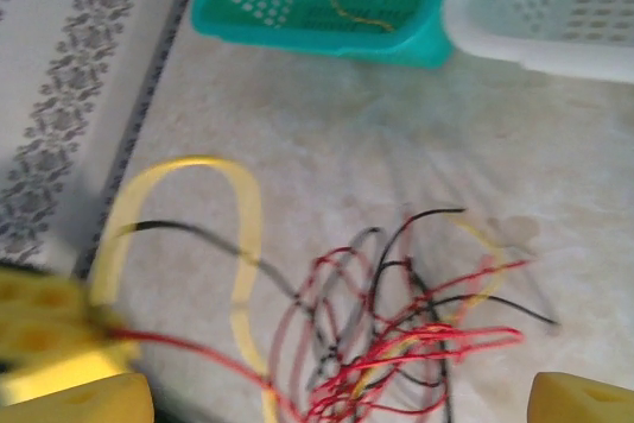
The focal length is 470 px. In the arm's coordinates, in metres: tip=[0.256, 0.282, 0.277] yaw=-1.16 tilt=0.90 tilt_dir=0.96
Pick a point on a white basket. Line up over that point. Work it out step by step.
White basket: at (602, 5)
Spot straight below the gripper: (558, 366)
Error right in the picture ~ 0.062 m
Error up in the picture ~ 0.251 m
Picture right, in the arm's axes = (cos(yaw), sin(yaw)) = (cos(-1.16), sin(-1.16)) = (0.399, -0.917)
Picture up, in the arm's axes = (-sin(yaw), cos(yaw)) = (0.917, 0.399)
Move = error right * picture right + error up * picture up = 0.062 * (0.399, -0.917) + 0.251 * (0.917, 0.399) = (0.255, 0.043) m
Goal = tip + move = (0.256, 0.282) + (0.255, 0.043) = (0.511, 0.325) m
Length of the move = sqrt(0.255**2 + 0.043**2) = 0.259 m
Lined up before the move (within 0.02 m)? 0.259 >= 0.02, so no
